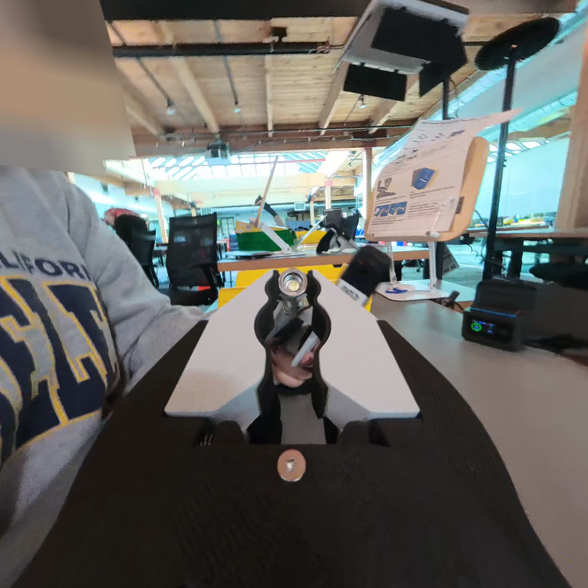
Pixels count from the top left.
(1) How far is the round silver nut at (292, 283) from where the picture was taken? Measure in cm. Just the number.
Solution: 14.0
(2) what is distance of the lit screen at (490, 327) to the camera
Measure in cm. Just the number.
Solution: 37.2
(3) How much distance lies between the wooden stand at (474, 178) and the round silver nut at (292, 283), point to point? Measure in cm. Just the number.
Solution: 62.5
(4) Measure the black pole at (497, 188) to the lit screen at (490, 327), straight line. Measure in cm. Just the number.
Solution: 196.1
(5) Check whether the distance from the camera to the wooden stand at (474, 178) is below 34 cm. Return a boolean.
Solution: false
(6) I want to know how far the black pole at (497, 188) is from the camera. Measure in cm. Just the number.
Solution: 174.9
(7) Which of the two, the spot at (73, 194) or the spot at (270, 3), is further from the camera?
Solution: spot at (270, 3)
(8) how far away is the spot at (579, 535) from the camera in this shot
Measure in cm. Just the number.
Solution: 14.8
